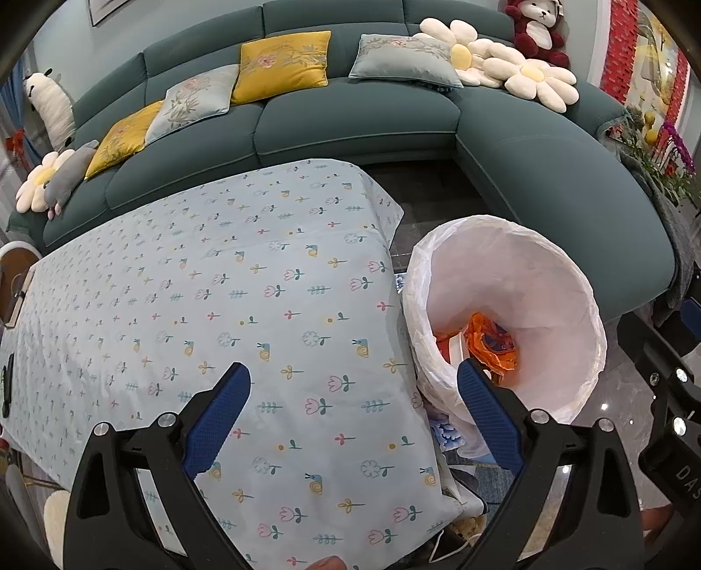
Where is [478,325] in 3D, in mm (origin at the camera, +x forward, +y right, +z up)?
(383, 196, -63)

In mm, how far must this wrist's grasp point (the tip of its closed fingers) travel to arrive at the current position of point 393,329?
131

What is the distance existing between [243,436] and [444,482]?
207 millimetres

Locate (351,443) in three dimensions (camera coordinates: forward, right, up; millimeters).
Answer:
(201, 0, -134)

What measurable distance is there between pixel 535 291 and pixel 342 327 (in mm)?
281

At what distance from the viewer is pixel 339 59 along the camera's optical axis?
0.899 metres

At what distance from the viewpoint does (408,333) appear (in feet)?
0.758

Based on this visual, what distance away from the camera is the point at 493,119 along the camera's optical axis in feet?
2.108

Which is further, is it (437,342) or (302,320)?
(437,342)

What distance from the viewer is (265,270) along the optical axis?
0.312 m

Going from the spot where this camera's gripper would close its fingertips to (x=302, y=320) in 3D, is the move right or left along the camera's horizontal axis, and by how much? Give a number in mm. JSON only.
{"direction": "left", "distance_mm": 49}

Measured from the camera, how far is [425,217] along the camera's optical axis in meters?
0.969

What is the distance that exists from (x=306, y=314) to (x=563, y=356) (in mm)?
324

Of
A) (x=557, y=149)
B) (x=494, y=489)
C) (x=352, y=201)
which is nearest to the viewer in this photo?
(x=352, y=201)

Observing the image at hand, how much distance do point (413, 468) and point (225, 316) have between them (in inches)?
9.63

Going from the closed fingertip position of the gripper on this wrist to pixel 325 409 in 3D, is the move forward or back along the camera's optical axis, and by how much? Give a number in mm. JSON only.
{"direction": "forward", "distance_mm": 89}

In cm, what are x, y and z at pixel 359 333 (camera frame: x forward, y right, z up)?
(25.8, 0.7, -4.6)

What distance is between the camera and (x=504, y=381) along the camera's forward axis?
354 mm

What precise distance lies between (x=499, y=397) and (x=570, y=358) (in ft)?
0.903

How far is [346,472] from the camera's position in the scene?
187 millimetres

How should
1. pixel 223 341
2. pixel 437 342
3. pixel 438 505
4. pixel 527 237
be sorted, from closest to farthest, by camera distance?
pixel 438 505, pixel 223 341, pixel 527 237, pixel 437 342

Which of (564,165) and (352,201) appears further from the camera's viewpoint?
(564,165)

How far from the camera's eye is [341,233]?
333mm

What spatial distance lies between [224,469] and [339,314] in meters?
0.197

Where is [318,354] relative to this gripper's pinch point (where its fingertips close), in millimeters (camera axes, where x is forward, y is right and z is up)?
(120, -31, -31)

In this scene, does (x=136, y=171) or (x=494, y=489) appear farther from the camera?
(x=136, y=171)

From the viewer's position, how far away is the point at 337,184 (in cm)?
39.6
